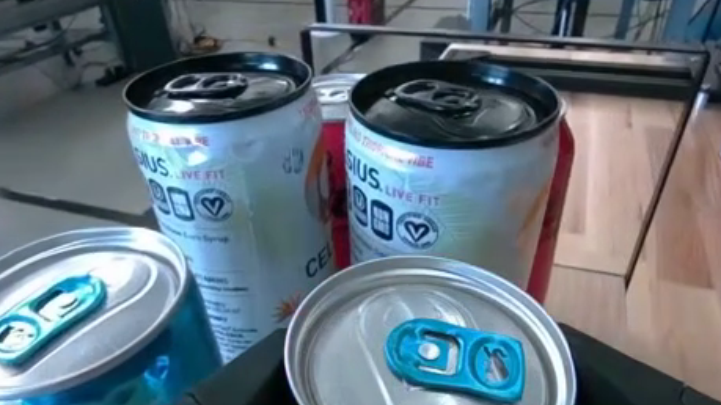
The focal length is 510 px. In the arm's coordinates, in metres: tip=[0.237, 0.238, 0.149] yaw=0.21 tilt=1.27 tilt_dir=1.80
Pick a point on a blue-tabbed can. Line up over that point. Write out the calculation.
Blue-tabbed can: at (47, 316)
Where the gripper would land: (421, 352)
Gap right in the image ~ -0.079 m
Gap up in the image ~ 0.004 m
Image right, in the arm's axes = (cos(yaw), sin(yaw)) = (cos(0.21), sin(0.21)) = (0.978, 0.208)
Image up, in the arm's axes = (-sin(yaw), cos(yaw)) = (-0.208, 0.978)
Move = gap right * image right + gap up * image up = -0.079 * (0.978, 0.208) + 0.004 * (-0.208, 0.978) = (-0.078, -0.013) m
New position = tip + move = (0.237, 0.238) + (-0.078, -0.013) = (0.159, 0.225) m
Length of the move = sqrt((-0.078)**2 + (-0.013)**2) = 0.079 m
Lined up already (within 0.02 m)? 0.079 >= 0.02, so no
